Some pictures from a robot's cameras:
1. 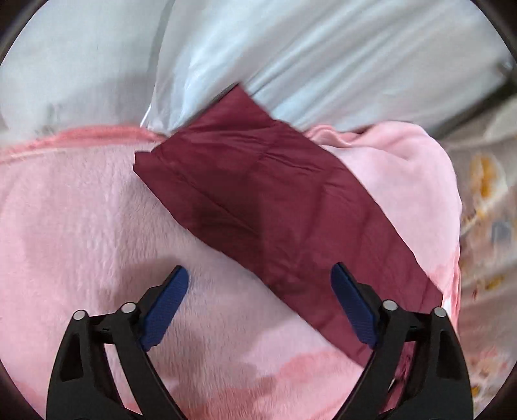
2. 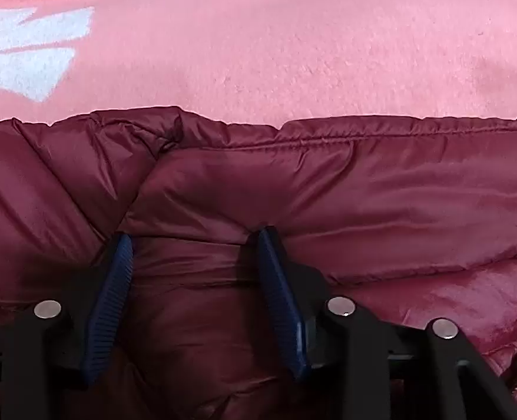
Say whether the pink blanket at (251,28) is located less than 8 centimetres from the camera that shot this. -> nope
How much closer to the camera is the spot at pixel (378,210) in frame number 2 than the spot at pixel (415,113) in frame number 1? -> 10.9 centimetres
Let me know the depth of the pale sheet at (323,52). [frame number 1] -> 11.3 centimetres
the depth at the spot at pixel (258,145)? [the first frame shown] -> 15.6 centimetres
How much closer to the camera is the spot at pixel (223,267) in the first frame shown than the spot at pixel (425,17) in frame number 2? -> 3.9 centimetres
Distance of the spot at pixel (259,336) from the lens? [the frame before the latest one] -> 10.9 centimetres
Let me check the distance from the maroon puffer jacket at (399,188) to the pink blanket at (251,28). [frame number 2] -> 10.3 centimetres
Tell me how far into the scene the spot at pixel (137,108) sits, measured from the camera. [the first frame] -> 12.5 centimetres
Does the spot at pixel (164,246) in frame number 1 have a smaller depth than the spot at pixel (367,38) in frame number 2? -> yep
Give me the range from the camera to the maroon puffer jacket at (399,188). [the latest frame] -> 11.5 centimetres
